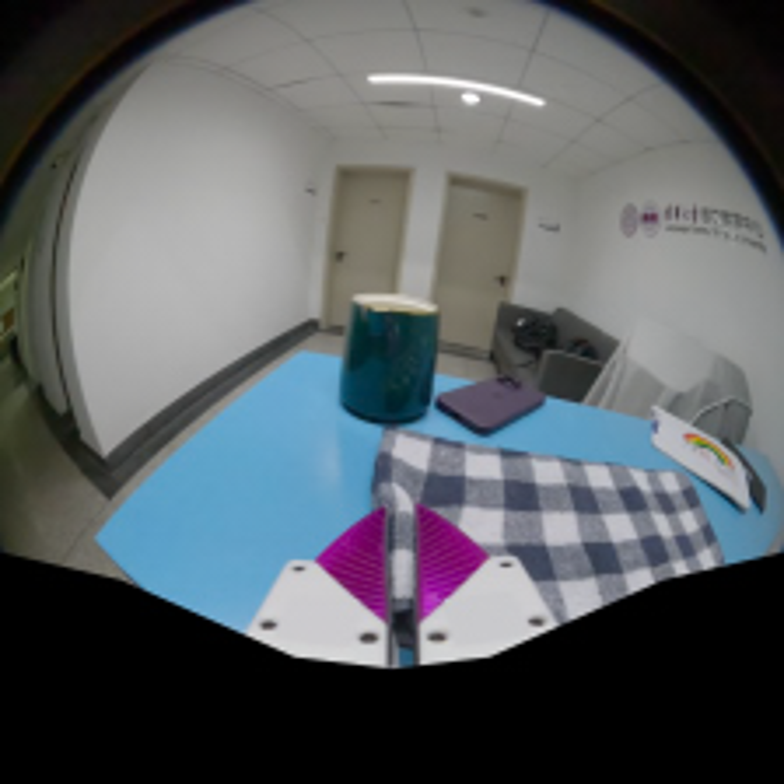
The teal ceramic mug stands 11.6 centimeters high.
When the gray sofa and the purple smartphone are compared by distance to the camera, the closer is the purple smartphone.
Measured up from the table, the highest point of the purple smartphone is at 1.5 centimeters.
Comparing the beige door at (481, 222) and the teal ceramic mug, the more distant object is the beige door.
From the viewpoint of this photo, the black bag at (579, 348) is 198.8 centimeters away.
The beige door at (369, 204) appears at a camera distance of 323.9 centimeters.
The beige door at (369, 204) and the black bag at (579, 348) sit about 286.9 centimeters from each other.
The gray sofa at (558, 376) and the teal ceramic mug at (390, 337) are 159.8 centimeters apart.
